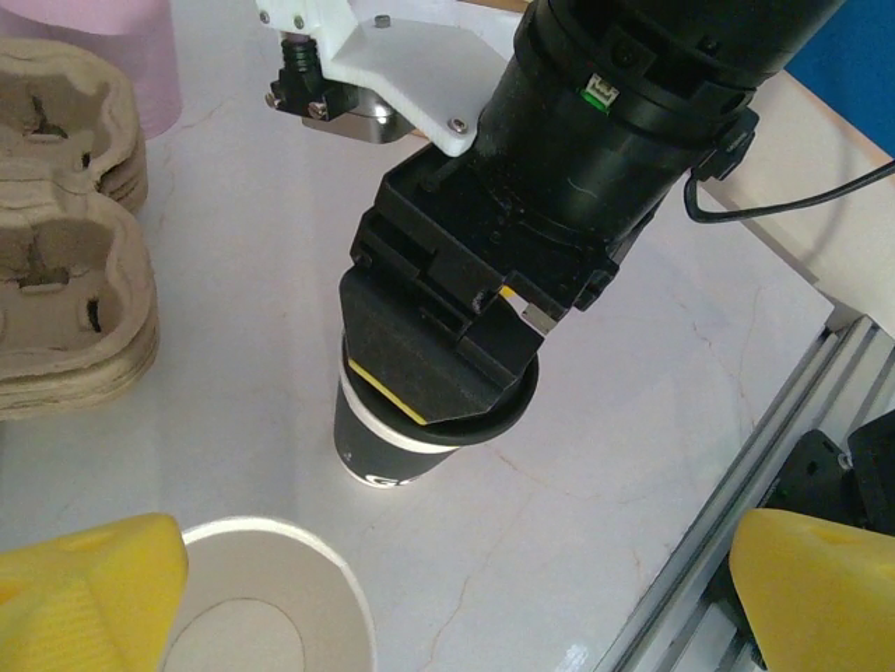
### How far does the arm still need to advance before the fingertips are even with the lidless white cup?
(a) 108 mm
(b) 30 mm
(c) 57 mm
a

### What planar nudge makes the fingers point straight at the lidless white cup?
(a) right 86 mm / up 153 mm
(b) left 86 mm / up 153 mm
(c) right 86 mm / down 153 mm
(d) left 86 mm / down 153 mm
d

